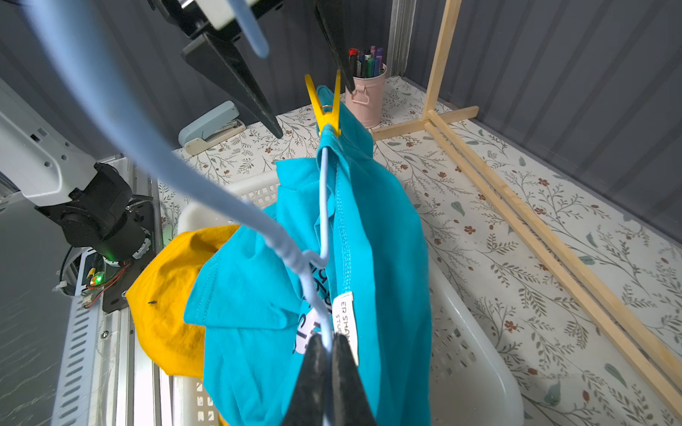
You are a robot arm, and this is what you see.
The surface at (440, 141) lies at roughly 55.3 cm from the camera.
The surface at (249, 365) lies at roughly 19.1 cm from the camera.
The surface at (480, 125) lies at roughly 60.6 cm from the camera.
